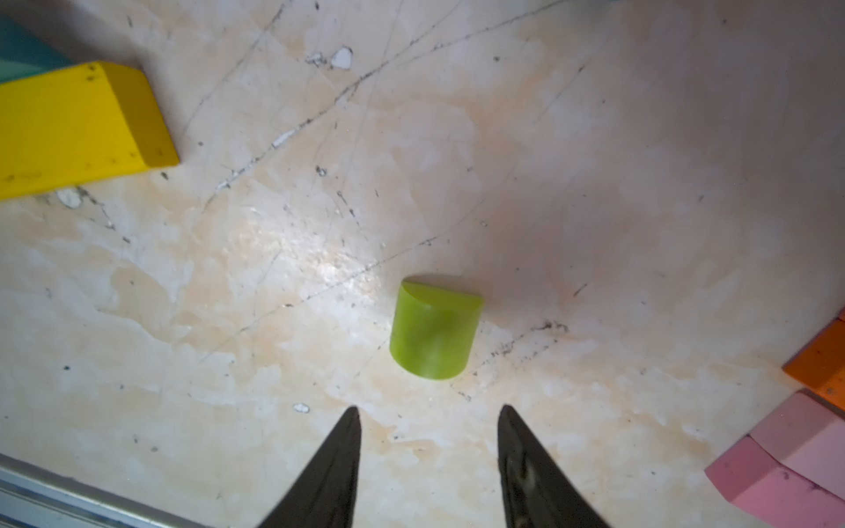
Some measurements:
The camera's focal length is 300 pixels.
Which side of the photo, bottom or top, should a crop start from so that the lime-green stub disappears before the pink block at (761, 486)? top
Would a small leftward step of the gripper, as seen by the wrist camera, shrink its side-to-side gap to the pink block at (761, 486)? no
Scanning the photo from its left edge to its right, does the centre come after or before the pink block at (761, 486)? before
